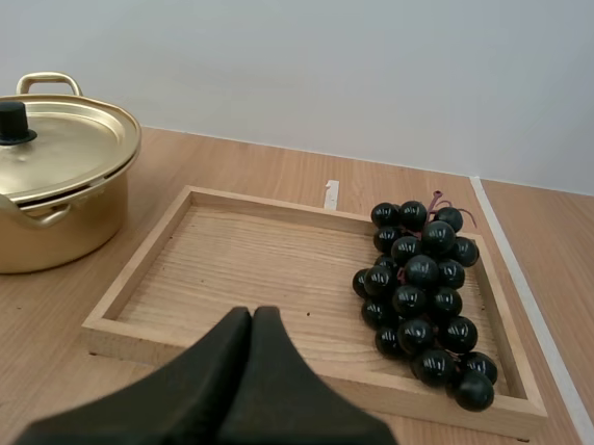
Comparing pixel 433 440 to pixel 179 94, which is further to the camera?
pixel 179 94

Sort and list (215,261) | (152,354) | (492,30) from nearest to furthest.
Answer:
1. (152,354)
2. (215,261)
3. (492,30)

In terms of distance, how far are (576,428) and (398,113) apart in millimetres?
321

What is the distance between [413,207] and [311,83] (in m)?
0.208

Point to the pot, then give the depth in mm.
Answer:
(37, 185), 253 mm

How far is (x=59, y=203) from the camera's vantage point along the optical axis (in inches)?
9.85

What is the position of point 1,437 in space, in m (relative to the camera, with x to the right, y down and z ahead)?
(-0.147, 0.107, 0.202)

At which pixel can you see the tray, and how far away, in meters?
[143, 276], 0.281 meters

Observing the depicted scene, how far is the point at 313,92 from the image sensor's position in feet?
1.441

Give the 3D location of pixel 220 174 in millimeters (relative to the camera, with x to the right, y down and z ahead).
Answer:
(-80, -51, 422)

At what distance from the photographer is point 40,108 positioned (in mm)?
344

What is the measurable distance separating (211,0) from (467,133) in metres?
0.304

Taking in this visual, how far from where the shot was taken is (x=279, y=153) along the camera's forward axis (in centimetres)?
47.1

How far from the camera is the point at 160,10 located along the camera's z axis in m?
0.410

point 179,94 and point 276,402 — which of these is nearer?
point 276,402

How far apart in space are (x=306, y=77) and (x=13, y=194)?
298 millimetres

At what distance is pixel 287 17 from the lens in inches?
15.63

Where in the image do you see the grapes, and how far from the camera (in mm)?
[422, 282], 243 mm

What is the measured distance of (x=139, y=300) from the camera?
26.7 cm

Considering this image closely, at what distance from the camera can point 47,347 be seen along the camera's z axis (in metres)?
0.242
